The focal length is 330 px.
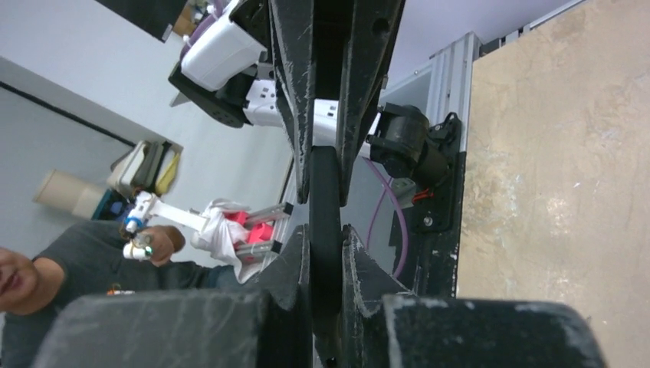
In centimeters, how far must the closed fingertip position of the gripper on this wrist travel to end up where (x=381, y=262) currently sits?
42.6

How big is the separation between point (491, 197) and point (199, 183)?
7.869 feet

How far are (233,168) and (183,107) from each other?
0.588 meters

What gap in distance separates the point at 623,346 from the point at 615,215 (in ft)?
0.403

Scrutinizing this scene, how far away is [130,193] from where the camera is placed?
7.092ft

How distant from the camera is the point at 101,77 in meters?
2.281

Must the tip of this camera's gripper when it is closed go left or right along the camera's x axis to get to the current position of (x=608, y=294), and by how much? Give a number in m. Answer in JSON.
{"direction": "right", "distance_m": 0.261}

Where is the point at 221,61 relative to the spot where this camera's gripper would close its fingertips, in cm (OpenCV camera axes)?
(-12.6, -17.5, 24.1)

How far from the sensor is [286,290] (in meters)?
0.077

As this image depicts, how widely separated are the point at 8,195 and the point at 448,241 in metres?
2.772

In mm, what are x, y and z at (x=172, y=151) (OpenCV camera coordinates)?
(-1193, -279, 2482)

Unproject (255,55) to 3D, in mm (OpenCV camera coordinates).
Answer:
(-82, -145, 360)

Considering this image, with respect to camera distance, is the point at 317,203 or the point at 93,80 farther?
the point at 93,80

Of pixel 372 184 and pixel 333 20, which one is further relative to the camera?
pixel 372 184

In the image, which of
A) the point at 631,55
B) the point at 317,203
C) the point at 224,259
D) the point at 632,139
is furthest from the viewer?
the point at 224,259

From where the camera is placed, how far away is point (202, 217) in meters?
1.041

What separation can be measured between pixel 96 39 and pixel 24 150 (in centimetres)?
89.7

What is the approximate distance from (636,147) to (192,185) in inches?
99.92

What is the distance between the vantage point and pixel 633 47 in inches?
15.25

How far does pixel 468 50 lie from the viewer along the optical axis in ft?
2.022

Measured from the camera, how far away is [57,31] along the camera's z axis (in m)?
2.187

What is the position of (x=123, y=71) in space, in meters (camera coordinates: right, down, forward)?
(-1.487, -0.839, 2.359)

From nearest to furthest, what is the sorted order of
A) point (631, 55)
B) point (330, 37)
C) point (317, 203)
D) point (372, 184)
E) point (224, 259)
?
point (317, 203) < point (330, 37) < point (631, 55) < point (372, 184) < point (224, 259)

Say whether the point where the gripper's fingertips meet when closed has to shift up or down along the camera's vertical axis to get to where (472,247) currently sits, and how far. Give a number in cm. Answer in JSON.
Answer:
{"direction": "down", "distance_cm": 5.2}

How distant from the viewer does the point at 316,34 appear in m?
0.150

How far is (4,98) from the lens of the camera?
7.186ft
